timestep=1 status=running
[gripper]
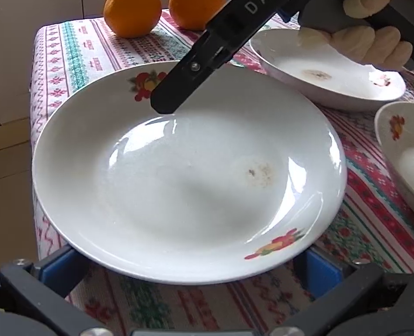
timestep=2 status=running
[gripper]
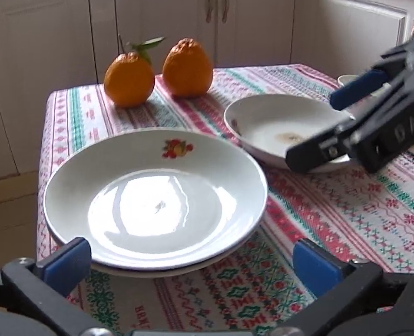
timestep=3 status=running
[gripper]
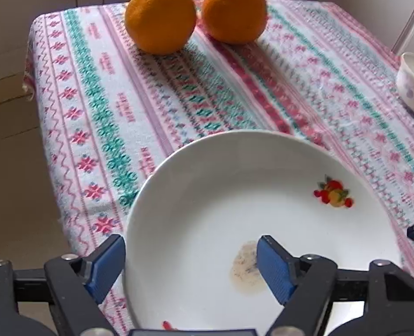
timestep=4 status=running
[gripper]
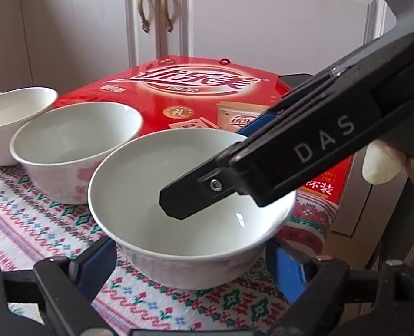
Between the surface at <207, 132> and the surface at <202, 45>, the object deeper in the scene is the surface at <202, 45>.
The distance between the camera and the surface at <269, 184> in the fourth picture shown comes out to 0.105 metres.
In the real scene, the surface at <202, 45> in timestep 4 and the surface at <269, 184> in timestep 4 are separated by 0.693 metres, point to point.
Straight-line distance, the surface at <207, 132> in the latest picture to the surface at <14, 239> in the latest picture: 0.161 metres.
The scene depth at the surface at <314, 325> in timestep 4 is 0.064 metres.
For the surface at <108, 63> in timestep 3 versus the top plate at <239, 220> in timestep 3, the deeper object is the surface at <108, 63> in timestep 3.
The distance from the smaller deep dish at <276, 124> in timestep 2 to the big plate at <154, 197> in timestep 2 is 0.222 metres.
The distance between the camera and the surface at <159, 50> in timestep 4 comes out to 0.779 metres.
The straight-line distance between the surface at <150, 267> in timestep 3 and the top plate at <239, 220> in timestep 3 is 0.069 metres.
